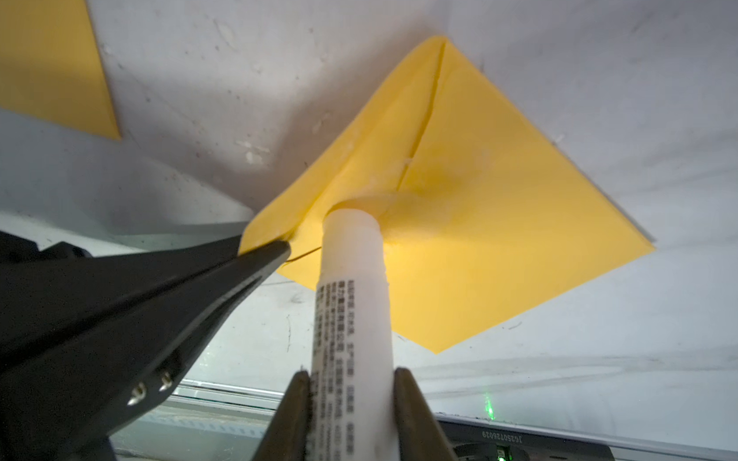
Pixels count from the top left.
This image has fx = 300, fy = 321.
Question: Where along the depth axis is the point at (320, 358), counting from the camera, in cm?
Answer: 8.4 centimeters

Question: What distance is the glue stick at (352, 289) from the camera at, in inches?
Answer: 3.6 inches

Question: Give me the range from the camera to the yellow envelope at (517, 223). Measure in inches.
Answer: 4.5 inches

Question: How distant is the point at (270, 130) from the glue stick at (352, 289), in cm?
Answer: 5.4 centimeters

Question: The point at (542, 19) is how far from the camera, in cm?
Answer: 7.2 centimeters

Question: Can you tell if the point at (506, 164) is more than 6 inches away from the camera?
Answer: No

